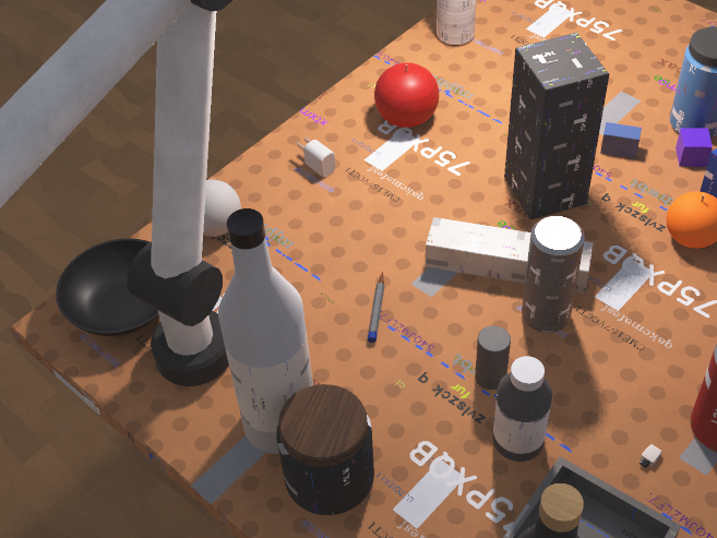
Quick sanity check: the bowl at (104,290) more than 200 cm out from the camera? no
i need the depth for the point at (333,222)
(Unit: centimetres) 127
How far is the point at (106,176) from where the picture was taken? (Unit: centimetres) 244
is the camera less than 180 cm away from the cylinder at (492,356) yes
